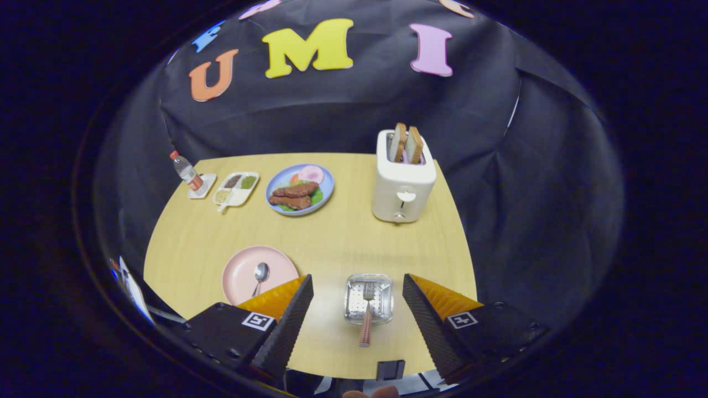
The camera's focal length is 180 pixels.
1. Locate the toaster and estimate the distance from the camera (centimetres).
(402, 179), 32.1 cm
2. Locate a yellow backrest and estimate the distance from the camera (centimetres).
This photo doesn't show any yellow backrest.
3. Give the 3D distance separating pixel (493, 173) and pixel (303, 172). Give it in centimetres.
83.4 cm
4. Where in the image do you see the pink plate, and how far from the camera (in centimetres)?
(243, 276), 31.8 cm
